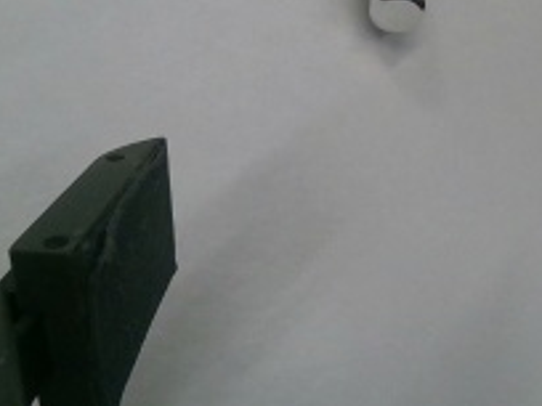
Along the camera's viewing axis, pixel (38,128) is 151 millimetres out.
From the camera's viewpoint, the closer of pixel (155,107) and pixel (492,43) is pixel (155,107).
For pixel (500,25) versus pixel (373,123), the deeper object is pixel (500,25).
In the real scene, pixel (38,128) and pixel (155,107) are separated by 31 millimetres, point to point.
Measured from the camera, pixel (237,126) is 168 millimetres away.
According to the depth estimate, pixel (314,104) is 180 millimetres from the camera.
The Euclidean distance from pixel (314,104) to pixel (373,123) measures 20 millimetres.
